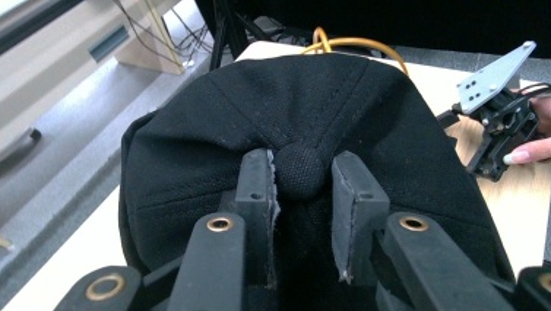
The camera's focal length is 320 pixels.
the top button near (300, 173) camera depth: 10.7 centimetres
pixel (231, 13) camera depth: 152.3 centimetres
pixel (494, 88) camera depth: 35.0 centimetres
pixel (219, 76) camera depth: 16.6 centimetres
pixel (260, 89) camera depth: 14.9 centimetres
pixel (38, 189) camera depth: 146.3 centimetres
